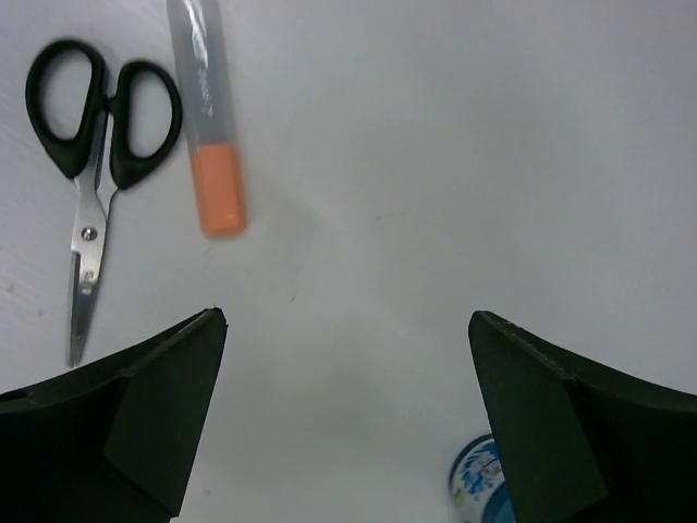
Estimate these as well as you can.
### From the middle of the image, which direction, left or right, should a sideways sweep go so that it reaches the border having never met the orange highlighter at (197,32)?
Right.

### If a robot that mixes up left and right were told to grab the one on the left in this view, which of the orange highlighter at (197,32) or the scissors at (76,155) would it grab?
The orange highlighter.

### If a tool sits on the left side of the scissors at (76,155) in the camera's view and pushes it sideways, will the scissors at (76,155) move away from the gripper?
No.

